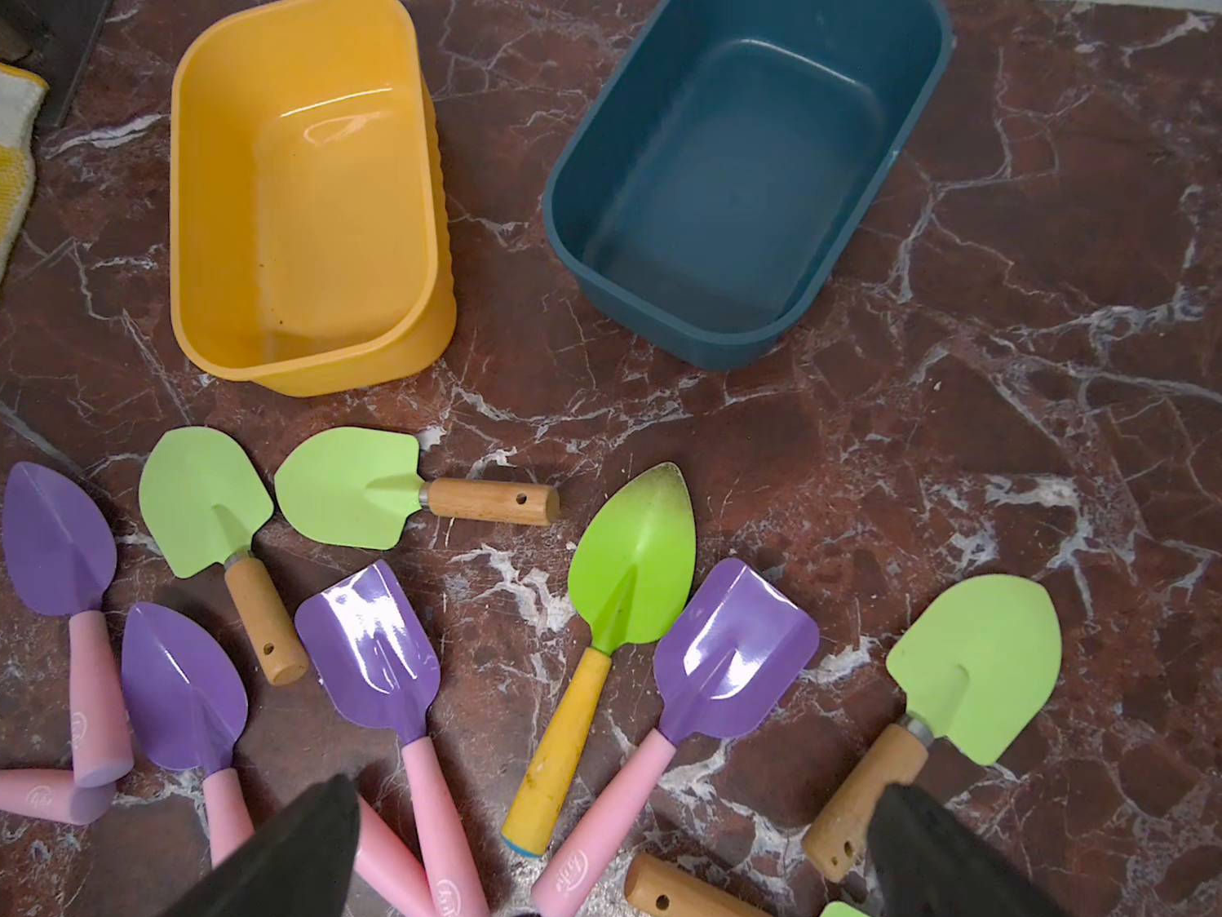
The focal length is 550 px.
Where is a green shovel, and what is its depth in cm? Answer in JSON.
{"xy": [973, 661], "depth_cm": 31.1}
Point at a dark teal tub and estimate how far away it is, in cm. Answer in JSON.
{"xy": [734, 148], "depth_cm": 38.3}
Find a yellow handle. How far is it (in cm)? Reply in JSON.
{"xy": [549, 777], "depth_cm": 29.2}
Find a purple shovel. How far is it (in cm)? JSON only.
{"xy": [739, 644], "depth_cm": 31.3}
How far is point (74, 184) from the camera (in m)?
0.435
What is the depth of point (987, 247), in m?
0.357
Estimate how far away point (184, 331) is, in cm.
32.4
